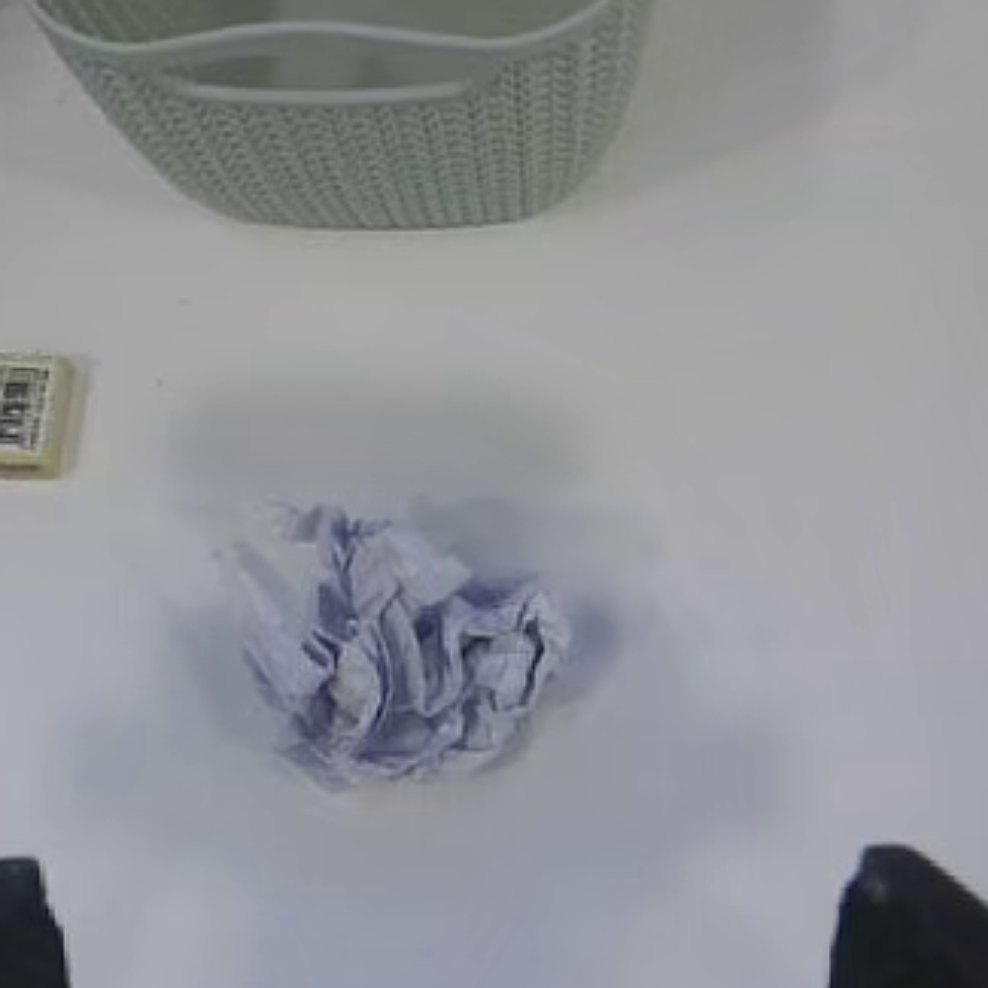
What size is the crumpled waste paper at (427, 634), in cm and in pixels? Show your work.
Physical span ≈ 7.5 cm
Edge pixels: (246, 654), (566, 620)
Span in pixels = sqrt((566 - 246)^2 + (654 - 620)^2) = 322 px
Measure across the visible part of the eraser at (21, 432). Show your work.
Physical span ≈ 3.5 cm
Edge pixels: (15, 480), (32, 353)
Span in pixels = sqrt((32 - 15)^2 + (480 - 353)^2) = 128 px
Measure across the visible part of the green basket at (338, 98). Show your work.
Physical span ≈ 13.3 cm
Edge pixels: (71, 71), (636, 71)
Span in pixels = 636 - 71 = 565 px
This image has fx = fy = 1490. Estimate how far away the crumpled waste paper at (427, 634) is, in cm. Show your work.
Distance = focal length * physical span / span in pixels = 1490 * 7.5 / 322 = 34.7 cm
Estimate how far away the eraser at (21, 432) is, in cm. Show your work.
Distance = focal length * physical span / span in pixels = 1490 * 3.5 / 128 = 40.7 cm
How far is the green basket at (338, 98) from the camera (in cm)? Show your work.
Distance = focal length * physical span / span in pixels = 1490 * 13.3 / 565 = 35.1 cm
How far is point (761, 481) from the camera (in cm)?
37.5
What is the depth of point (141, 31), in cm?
40.7
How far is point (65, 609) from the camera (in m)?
0.386
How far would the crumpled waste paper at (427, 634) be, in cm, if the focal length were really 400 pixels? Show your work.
Distance = focal length * physical span / span in pixels = 400 * 7.5 / 322 = 9.3 cm
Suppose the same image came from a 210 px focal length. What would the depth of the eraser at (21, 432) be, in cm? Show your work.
Distance = focal length * physical span / span in pixels = 210 * 3.5 / 128 = 5.7 cm
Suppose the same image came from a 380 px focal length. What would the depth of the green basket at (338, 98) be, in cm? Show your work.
Distance = focal length * physical span / span in pixels = 380 * 13.3 / 565 = 8.9 cm
